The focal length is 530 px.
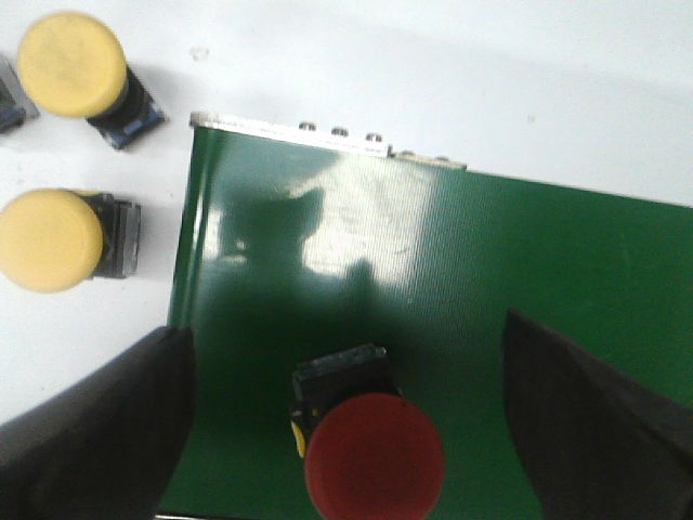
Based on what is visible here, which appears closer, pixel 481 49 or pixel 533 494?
pixel 533 494

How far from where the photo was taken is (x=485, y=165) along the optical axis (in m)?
0.291

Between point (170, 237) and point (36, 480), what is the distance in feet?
0.711

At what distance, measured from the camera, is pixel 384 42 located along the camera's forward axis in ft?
0.931

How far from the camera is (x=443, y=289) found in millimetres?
221

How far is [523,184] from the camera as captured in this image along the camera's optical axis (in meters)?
0.222

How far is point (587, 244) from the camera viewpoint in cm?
22.7

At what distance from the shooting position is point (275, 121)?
10.93 inches

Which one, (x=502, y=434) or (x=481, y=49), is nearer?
(x=502, y=434)

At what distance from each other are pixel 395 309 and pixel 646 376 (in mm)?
115

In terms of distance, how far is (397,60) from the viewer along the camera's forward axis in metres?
0.285

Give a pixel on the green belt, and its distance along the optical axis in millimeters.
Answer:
(541, 282), 225 millimeters

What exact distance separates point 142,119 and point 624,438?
0.754 ft

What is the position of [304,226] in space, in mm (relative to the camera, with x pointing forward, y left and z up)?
(213, 17, 4)

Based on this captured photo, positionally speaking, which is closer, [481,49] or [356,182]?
[356,182]

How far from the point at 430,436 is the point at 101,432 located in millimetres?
82

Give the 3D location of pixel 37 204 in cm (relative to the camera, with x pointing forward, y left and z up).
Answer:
(19.7, 11.4, 1.2)

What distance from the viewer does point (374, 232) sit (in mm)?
216
